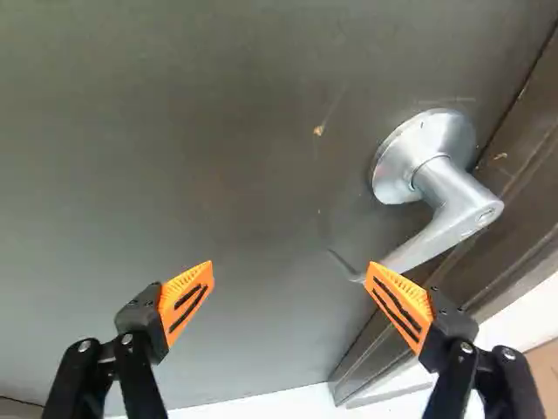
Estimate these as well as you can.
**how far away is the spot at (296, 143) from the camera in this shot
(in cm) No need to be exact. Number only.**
15

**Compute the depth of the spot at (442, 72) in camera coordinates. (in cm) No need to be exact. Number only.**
13

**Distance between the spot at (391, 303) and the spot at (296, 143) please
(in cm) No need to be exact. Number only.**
13

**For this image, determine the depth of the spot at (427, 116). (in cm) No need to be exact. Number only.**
15

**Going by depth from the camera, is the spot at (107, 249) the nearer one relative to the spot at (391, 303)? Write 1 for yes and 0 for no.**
0

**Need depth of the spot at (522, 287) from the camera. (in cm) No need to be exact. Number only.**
18

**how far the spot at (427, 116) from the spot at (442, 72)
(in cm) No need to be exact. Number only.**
3

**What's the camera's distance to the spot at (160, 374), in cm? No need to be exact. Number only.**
45

